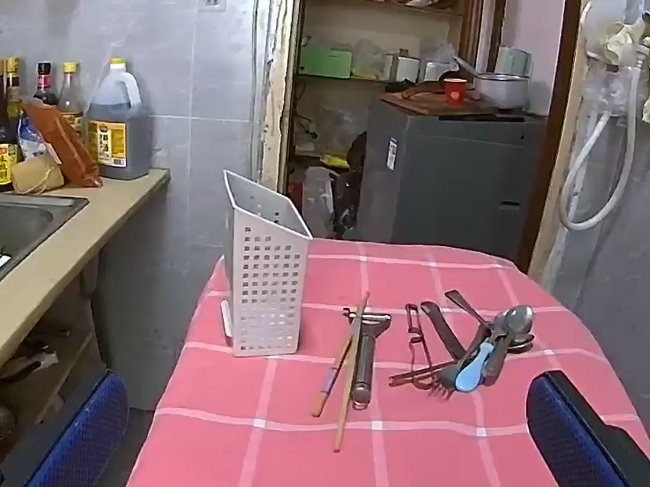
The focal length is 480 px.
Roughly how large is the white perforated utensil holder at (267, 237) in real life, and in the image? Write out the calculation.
True size ≈ 18.3 cm
Edges: (267, 188), (267, 354)
Apparent size = 354 − 188 = 166 px
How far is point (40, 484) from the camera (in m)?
0.064
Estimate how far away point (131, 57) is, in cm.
93.5
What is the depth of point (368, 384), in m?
0.450
